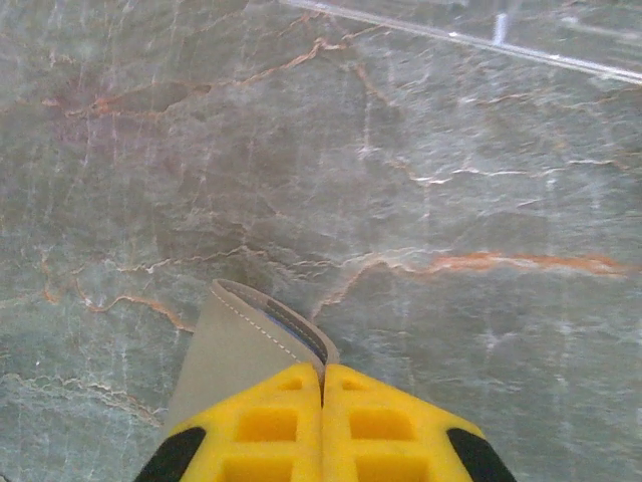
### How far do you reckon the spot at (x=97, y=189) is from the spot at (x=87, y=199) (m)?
0.008 metres

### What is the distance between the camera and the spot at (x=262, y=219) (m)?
0.160 metres

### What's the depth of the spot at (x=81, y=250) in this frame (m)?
0.194 metres

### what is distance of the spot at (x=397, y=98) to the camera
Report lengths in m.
0.147 metres

